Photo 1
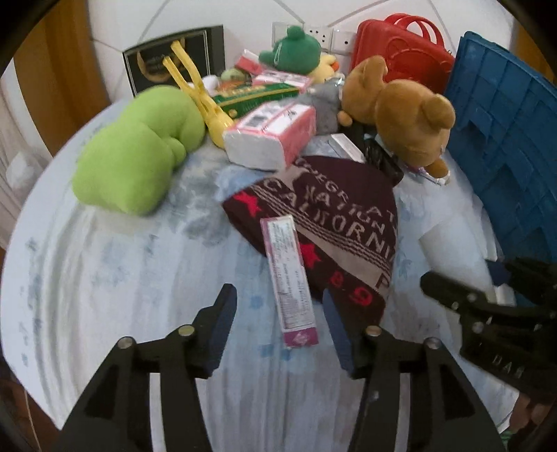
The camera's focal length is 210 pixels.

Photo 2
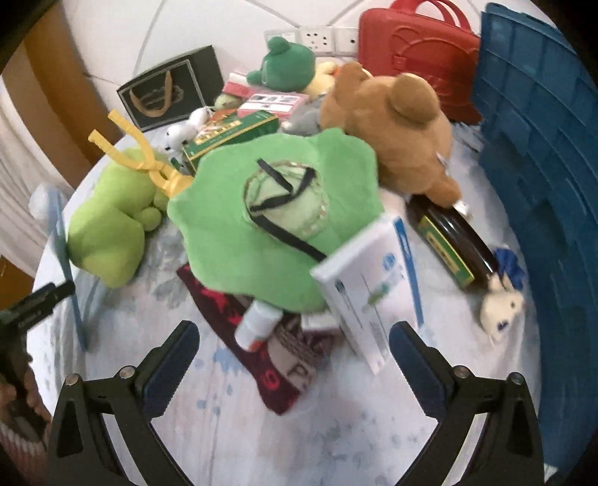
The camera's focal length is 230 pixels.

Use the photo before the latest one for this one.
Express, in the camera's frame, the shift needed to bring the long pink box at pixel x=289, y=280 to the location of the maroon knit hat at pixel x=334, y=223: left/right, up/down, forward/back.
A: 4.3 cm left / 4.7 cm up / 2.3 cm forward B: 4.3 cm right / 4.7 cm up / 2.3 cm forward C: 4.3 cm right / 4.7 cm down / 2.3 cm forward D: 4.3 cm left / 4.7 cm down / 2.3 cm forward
B
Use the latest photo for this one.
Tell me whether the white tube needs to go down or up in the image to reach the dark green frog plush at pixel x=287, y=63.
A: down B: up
B
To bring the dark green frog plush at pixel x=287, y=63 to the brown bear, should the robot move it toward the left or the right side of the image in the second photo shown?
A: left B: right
B
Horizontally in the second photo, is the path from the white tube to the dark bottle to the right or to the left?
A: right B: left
A
